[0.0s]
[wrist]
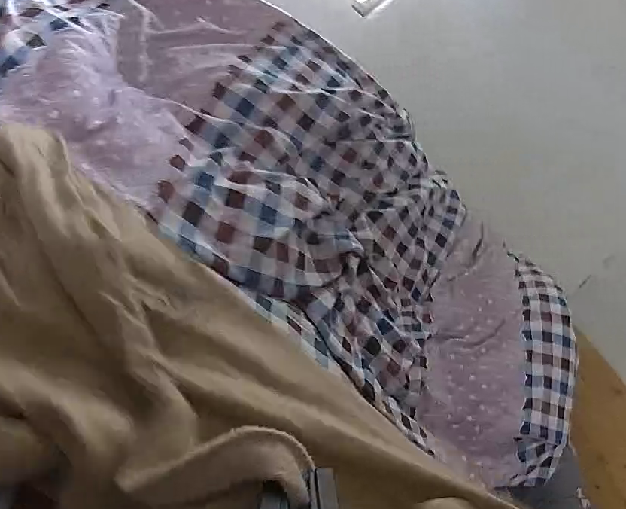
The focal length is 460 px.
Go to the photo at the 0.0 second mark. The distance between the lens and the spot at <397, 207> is 84.5cm.
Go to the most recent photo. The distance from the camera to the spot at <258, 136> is 65.4cm.
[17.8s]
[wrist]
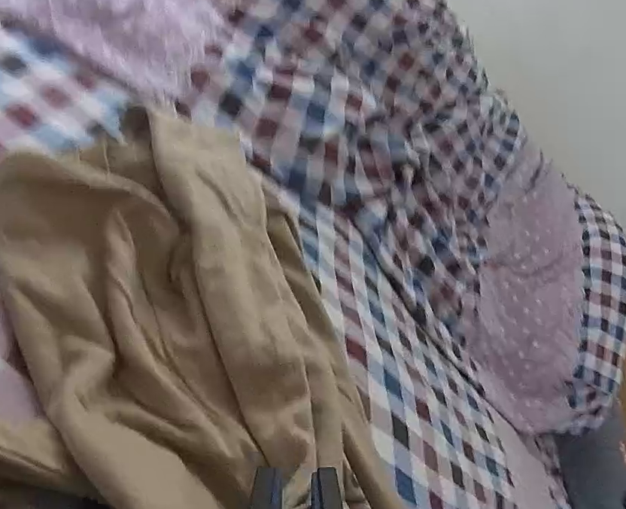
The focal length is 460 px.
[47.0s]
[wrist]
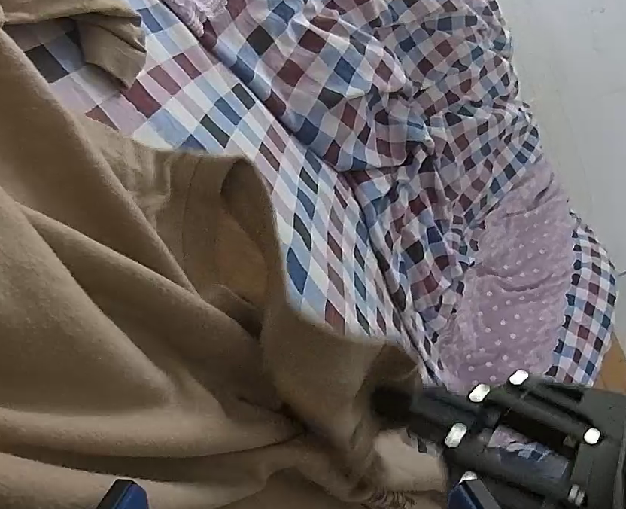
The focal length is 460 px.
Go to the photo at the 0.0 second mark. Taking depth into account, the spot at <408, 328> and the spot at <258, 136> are 39.2cm apart.
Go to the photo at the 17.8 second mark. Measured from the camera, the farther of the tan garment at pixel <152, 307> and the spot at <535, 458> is the spot at <535, 458>.
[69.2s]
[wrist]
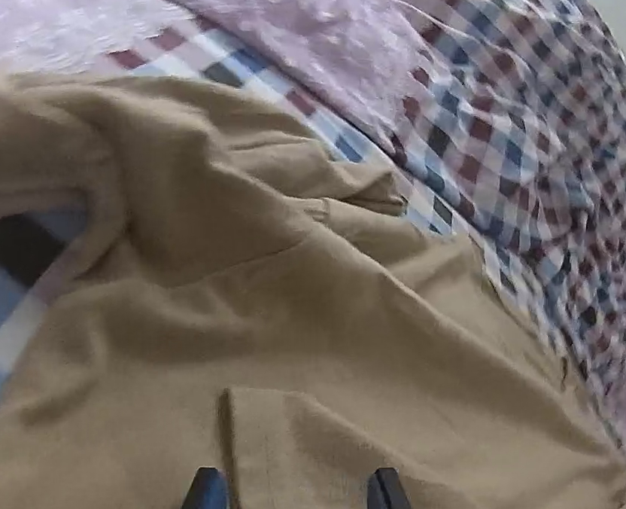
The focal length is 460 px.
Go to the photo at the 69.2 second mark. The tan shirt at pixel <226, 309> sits 15.1cm from the camera.
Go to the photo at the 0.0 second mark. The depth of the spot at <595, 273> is 148.5cm.
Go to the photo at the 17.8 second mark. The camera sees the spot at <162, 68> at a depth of 40.9cm.
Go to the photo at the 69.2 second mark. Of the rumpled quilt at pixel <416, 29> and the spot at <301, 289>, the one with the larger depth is the rumpled quilt at pixel <416, 29>.
